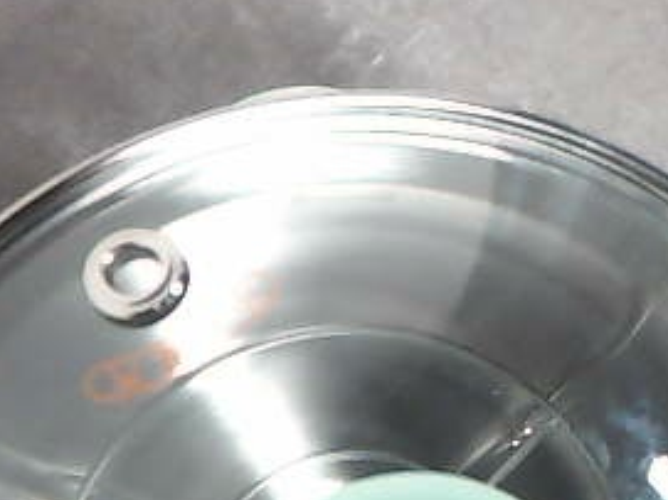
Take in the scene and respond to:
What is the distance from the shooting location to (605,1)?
329 mm

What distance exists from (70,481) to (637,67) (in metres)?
0.22

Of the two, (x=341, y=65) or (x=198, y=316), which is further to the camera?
(x=341, y=65)

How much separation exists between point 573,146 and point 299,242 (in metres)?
0.04

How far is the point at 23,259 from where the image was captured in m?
0.15

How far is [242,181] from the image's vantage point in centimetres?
15.7

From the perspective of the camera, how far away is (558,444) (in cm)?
17.0

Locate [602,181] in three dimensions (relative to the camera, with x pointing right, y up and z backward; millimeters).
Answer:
(39, 10, -162)

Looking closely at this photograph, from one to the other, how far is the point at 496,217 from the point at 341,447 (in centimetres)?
4.3

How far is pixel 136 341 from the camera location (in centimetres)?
16.0

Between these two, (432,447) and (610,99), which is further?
(610,99)

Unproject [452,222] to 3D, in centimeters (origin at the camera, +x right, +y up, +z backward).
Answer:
(1.7, 0.4, -16.4)

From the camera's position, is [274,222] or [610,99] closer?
[274,222]

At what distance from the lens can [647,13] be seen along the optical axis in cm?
32.9

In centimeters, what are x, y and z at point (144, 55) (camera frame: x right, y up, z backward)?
(-5.1, 5.2, -31.4)

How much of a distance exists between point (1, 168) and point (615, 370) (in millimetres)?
191

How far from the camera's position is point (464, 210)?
0.16 m

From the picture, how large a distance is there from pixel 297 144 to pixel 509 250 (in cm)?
3.5

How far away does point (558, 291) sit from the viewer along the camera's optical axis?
0.17 metres

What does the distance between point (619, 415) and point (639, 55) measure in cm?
18.5

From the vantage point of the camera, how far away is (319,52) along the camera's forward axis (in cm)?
31.8
